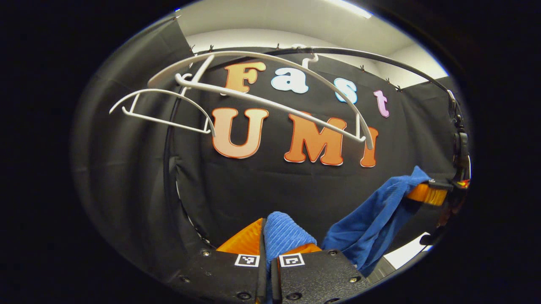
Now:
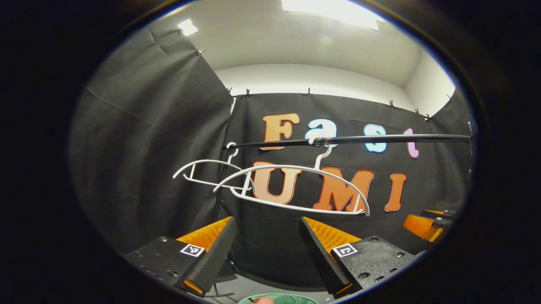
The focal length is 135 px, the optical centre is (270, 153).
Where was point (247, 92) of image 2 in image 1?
[211, 47]
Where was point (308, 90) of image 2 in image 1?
[277, 45]
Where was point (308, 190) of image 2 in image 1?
[277, 137]
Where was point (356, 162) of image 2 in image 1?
[326, 109]
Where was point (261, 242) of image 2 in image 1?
[231, 207]
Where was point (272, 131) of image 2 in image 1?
[235, 78]
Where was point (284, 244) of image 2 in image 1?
[257, 206]
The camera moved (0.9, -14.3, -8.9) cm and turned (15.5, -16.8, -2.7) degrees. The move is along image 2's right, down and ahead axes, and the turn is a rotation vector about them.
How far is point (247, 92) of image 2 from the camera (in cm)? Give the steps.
In image 1: (211, 47)
Lens distortion: too large to triangulate
Depth by eye ≈ 110.7 cm
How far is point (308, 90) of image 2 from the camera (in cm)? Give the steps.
In image 1: (277, 45)
Lens distortion: too large to triangulate
Depth by eye ≈ 96.6 cm
